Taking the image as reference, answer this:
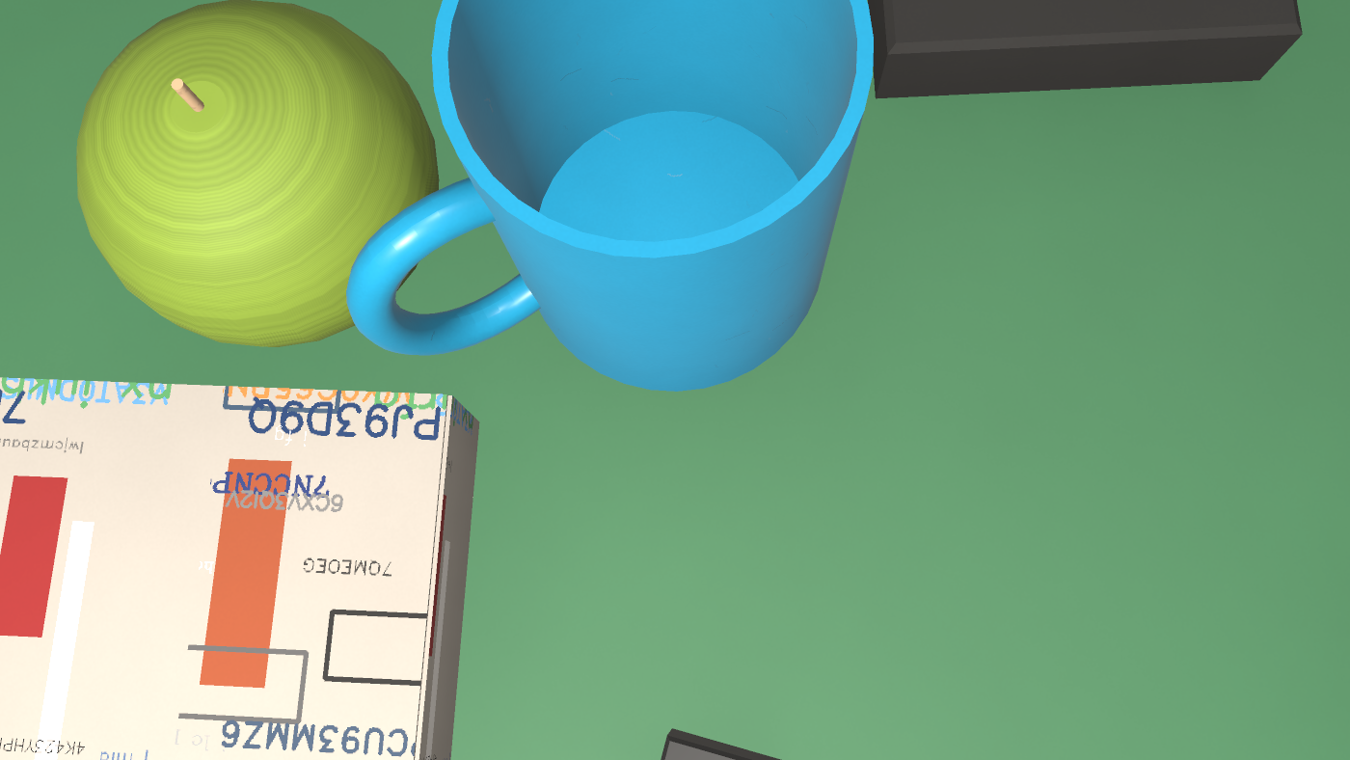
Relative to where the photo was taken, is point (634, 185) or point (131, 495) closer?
point (131, 495)

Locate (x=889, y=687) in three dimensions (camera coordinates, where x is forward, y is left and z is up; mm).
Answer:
(296, -53, -76)

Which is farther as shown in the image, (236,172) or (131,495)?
(131,495)

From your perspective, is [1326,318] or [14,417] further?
[1326,318]

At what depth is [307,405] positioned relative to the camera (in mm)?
284

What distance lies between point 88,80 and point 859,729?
28.0 centimetres

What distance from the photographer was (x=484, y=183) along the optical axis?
0.215 meters

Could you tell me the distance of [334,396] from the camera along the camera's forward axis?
0.284 m

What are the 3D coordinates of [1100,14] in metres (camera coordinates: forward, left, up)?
(0.304, -0.109, 0.093)

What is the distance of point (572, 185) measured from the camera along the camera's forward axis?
0.326 m

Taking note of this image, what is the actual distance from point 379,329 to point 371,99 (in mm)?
55

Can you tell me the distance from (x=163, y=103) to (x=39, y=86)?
0.384 feet

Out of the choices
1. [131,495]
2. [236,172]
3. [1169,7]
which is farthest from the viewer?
[1169,7]

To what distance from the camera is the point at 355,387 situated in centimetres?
31.9

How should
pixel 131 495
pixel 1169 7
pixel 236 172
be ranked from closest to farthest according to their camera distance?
pixel 236 172 → pixel 131 495 → pixel 1169 7

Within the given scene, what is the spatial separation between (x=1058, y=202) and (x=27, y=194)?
28.7 centimetres

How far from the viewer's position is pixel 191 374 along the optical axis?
322mm

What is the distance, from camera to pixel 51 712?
0.270 metres

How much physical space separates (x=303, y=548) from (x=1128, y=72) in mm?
245

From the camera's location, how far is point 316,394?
0.284m

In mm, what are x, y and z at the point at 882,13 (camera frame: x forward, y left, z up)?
(311, -54, 96)

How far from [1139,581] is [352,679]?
19.3 cm

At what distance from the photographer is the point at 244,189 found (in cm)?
25.4
